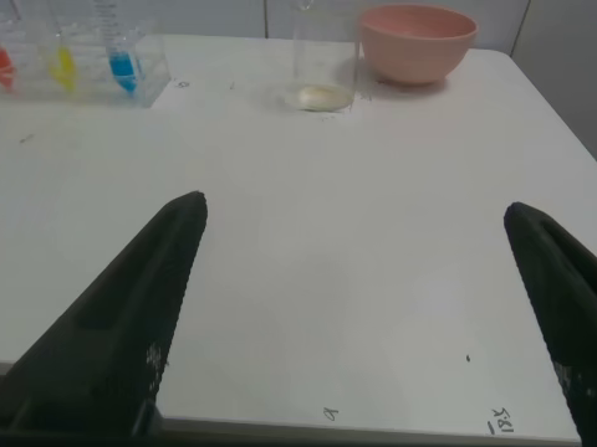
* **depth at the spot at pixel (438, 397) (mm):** 220
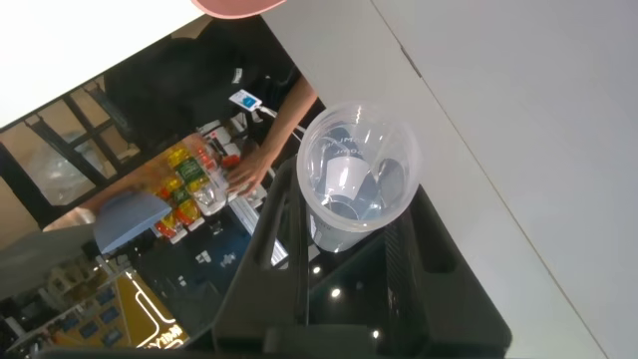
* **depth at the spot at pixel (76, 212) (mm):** 748
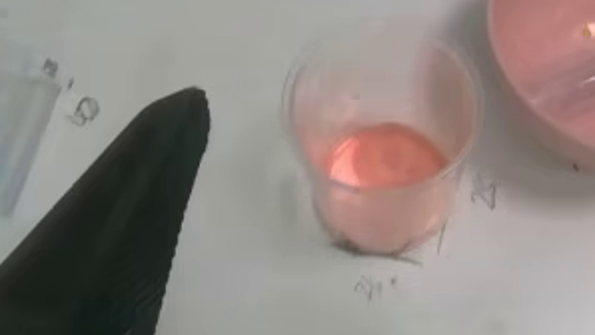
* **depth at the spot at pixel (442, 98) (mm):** 318
